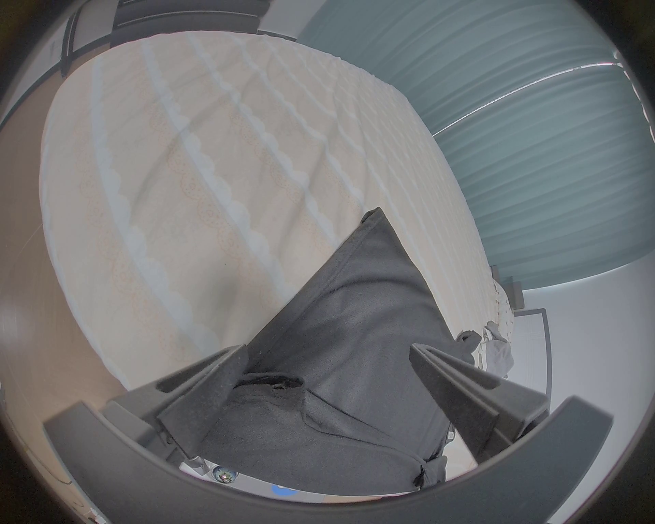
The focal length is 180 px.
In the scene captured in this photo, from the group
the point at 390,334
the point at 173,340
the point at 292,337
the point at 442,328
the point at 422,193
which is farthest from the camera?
the point at 422,193

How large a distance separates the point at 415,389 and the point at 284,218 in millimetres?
304

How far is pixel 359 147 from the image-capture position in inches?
10.43

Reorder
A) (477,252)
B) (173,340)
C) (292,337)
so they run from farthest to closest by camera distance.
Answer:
(477,252), (292,337), (173,340)

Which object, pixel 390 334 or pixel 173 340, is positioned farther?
pixel 390 334

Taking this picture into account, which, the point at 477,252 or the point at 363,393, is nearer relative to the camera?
the point at 363,393

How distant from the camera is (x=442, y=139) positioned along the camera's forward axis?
1043mm

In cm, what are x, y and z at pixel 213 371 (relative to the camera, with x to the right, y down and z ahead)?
(-5.0, 4.7, 6.2)

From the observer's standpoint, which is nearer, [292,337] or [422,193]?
[292,337]

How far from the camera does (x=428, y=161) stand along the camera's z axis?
0.533 metres

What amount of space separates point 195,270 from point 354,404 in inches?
7.68

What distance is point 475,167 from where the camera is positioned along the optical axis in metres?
1.004

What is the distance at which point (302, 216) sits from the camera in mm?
173

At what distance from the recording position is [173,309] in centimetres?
9.3

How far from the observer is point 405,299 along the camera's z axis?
0.792 ft

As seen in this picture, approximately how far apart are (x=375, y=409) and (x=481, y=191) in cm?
165.7

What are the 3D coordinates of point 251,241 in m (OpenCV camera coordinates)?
(-0.061, -0.017, 0.136)

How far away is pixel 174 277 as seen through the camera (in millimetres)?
98

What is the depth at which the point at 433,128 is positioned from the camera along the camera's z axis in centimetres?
103.0

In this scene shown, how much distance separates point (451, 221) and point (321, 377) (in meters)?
0.622

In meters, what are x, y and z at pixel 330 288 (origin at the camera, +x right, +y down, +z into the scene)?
(0.004, 0.025, 0.167)

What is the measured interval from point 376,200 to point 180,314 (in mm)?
270

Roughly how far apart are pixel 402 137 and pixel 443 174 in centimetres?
36.7
